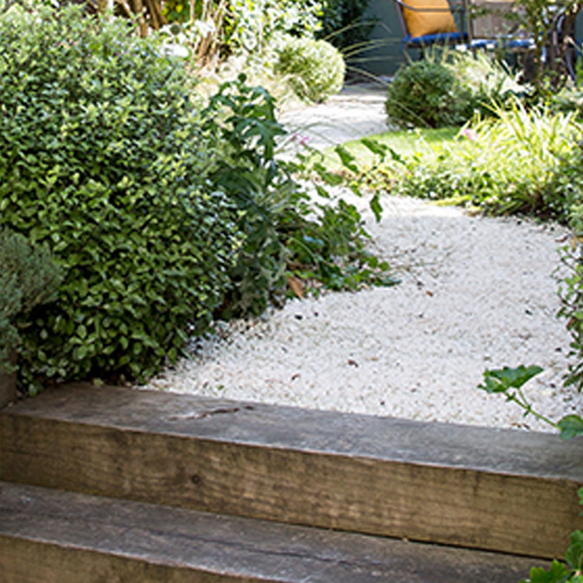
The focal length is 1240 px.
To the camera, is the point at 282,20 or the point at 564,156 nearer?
the point at 564,156

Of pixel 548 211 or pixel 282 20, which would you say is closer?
pixel 548 211

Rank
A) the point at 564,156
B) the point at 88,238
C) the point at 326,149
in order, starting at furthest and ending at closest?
the point at 326,149 → the point at 564,156 → the point at 88,238

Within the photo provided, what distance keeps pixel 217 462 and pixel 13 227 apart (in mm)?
709

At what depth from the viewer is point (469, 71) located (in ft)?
25.2

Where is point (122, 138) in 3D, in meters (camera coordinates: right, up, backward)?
(-0.36, 0.33, -2.65)

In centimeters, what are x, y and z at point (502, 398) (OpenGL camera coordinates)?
(43, -22, -258)

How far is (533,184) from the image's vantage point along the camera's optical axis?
4788 millimetres

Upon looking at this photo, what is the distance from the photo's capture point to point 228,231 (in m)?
3.05

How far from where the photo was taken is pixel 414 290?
3586mm

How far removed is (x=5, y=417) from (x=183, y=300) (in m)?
0.49

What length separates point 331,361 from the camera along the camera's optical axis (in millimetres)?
2873

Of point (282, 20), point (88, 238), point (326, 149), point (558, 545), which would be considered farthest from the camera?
point (282, 20)

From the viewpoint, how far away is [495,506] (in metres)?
2.12

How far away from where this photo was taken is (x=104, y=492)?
7.82 feet

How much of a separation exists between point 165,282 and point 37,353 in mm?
314

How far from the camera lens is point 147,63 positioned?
2.85 metres

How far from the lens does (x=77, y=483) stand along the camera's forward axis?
241cm

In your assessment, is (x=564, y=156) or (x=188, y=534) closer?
(x=188, y=534)

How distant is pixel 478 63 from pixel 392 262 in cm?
425

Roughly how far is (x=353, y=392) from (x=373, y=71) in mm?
10963

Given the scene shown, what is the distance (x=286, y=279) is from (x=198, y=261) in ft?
2.43

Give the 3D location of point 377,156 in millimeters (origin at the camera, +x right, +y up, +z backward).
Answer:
(350, 559, -5191)
